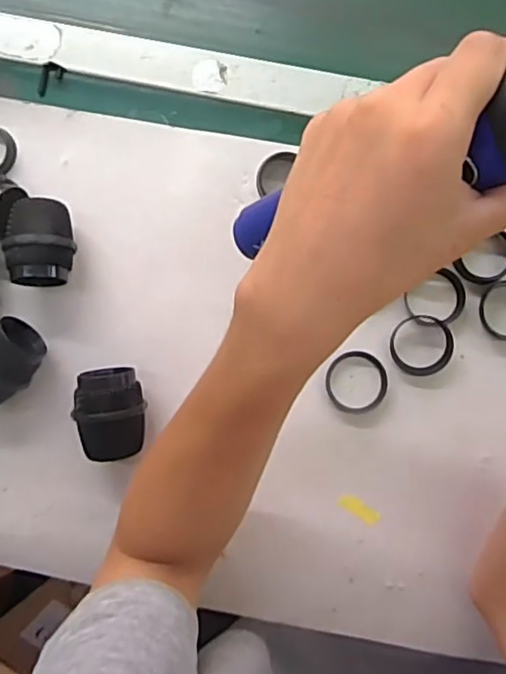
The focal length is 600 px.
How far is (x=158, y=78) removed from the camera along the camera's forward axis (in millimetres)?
471

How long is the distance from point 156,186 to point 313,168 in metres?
0.26

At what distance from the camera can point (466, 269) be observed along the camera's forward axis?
0.43 metres

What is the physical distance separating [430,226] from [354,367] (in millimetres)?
239

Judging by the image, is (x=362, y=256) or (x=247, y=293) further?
(x=247, y=293)

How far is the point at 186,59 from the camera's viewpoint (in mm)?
470

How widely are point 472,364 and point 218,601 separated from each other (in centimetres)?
24.5

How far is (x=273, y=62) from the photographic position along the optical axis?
466 millimetres

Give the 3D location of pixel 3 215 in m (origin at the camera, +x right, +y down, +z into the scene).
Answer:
(-0.176, -0.086, 0.428)

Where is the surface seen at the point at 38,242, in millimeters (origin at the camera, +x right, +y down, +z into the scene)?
(-148, -66, 421)

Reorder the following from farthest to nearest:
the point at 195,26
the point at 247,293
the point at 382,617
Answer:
1. the point at 195,26
2. the point at 382,617
3. the point at 247,293

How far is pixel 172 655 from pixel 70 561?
15.9 cm

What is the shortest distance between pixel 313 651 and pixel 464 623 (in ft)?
0.46

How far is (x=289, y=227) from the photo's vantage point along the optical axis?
237mm

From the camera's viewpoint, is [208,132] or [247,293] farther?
[208,132]

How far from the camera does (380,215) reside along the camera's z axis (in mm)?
216

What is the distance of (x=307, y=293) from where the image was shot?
233mm

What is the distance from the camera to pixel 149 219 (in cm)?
45.9

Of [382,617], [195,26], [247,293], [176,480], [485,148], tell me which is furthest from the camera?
[195,26]

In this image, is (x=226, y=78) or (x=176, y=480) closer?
(x=176, y=480)

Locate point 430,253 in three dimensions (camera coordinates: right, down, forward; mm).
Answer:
(68, -32, 228)

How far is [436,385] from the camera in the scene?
1.439 ft

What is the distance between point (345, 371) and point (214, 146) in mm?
201
